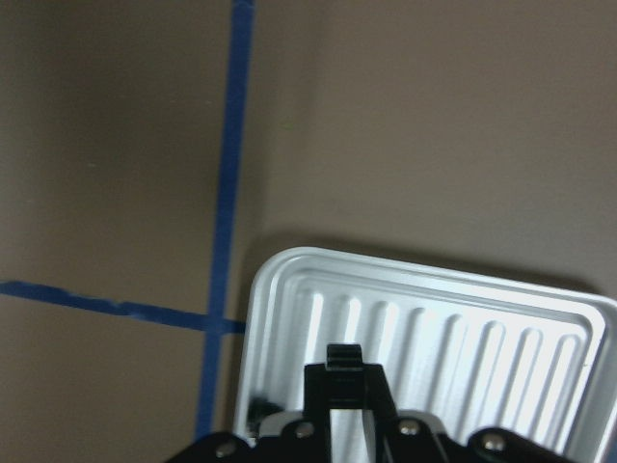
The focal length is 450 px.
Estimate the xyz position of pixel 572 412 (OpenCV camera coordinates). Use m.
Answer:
(0.145, 0.100, 0.247)

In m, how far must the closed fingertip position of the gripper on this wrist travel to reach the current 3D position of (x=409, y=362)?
0.096

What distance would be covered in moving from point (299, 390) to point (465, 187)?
0.467 ft

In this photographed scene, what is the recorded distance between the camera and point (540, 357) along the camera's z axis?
240mm

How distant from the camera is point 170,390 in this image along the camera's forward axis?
26.0 cm

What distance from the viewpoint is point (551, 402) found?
0.246 metres

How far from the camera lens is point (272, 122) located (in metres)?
0.220

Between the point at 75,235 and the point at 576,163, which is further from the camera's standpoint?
the point at 75,235

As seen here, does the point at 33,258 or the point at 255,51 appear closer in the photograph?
the point at 255,51

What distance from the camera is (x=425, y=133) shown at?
0.218 meters

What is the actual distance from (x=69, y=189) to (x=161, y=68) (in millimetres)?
80

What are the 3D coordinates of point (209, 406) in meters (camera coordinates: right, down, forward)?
(-0.059, 0.102, 0.261)

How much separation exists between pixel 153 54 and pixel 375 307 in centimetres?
16.8

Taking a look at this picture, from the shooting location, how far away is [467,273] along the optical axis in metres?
0.222

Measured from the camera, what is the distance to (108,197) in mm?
233

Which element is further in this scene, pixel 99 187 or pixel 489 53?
pixel 99 187

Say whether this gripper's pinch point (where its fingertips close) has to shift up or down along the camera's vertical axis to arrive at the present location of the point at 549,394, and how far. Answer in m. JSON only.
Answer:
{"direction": "down", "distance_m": 0.031}

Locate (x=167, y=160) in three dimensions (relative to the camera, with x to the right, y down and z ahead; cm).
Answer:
(-7.3, -3.6, 22.7)

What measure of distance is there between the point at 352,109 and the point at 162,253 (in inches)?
4.88

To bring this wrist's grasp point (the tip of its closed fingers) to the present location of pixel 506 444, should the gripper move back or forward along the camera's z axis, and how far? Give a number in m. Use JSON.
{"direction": "back", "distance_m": 0.057}

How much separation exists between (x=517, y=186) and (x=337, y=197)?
89 millimetres

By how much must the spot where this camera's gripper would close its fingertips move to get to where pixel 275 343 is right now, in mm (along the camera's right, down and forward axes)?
(-31, 4, 86)

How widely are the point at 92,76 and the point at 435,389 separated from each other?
0.241 m

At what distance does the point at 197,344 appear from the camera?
0.826 feet

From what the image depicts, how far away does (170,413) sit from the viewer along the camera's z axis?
0.864ft
